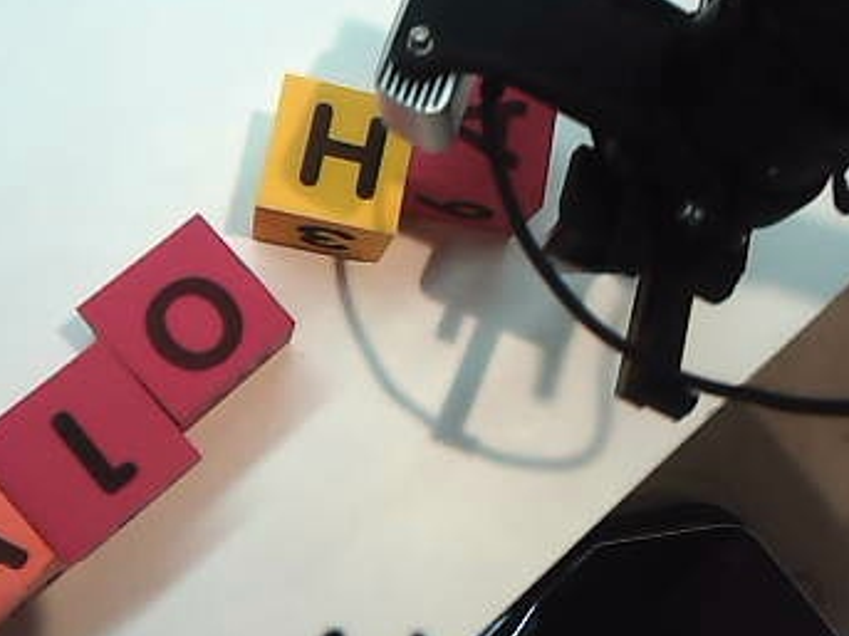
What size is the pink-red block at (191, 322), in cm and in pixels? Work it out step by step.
True size ≈ 5.3 cm
Edge pixels: (137, 260), (241, 380)
Size in the image = √((241 − 137)² + (380 − 260)²) = 159 px
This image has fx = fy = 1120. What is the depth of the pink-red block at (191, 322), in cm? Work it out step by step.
Depth = focal length × true size / size in the image = 1120 × 5.3 / 159 = 37.3 cm
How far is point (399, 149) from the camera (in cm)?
40.5
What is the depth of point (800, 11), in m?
0.26
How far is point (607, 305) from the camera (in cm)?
46.1
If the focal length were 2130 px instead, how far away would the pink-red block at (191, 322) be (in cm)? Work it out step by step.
Depth = focal length × true size / size in the image = 2130 × 5.3 / 159 = 71.0 cm
